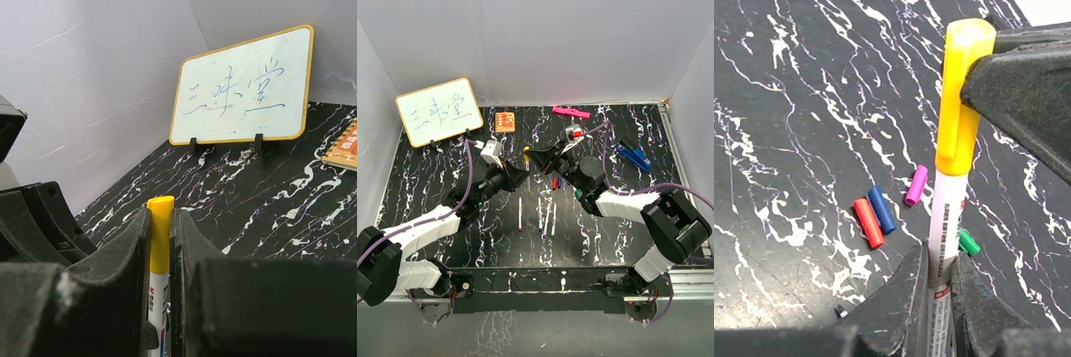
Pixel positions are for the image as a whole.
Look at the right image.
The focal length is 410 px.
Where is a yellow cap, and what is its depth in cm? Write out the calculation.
Location: (956, 88)
Edges: (952, 175), (972, 17)
Apparent size = √((972 - 952)² + (175 - 17)²) = 159 px
Actual size ≈ 4.2 cm
Depth = focal length · actual size / apparent size = 410 · 4.2 / 159 = 10.8 cm
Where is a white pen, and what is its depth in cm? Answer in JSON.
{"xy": [942, 206], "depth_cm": 12.7}
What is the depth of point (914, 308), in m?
0.09
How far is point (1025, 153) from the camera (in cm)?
51.6
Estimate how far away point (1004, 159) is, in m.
0.49
